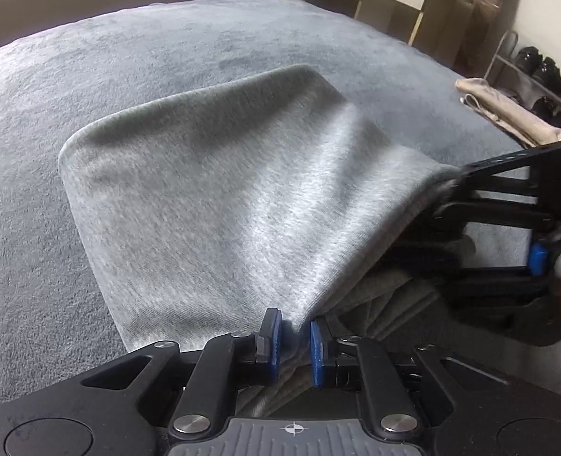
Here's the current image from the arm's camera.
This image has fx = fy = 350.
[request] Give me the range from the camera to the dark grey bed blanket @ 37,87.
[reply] 33.3 centimetres.
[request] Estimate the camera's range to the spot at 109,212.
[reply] 18.9 centimetres.
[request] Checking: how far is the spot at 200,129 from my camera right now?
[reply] 22.6 centimetres.
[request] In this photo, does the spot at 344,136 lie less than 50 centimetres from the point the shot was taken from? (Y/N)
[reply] Y.
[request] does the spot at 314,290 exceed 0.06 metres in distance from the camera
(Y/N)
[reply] Y.
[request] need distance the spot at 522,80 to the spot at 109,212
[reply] 153.3 centimetres.
